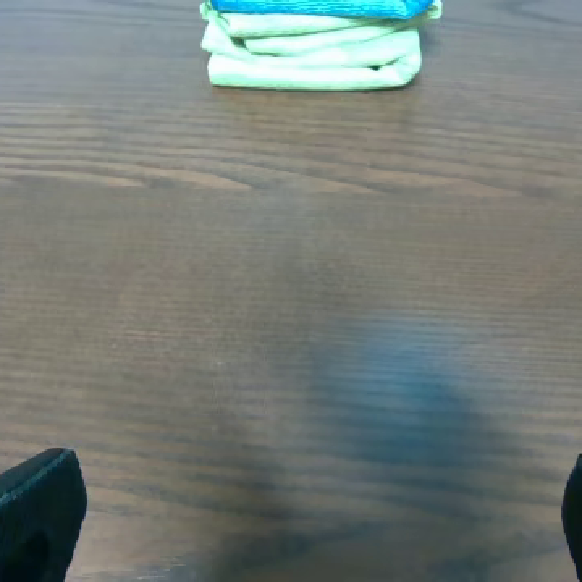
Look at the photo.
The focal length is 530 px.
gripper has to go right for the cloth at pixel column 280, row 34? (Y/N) N
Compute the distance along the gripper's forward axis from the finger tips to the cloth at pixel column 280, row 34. 31.9 centimeters
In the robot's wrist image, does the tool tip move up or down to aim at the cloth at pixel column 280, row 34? up
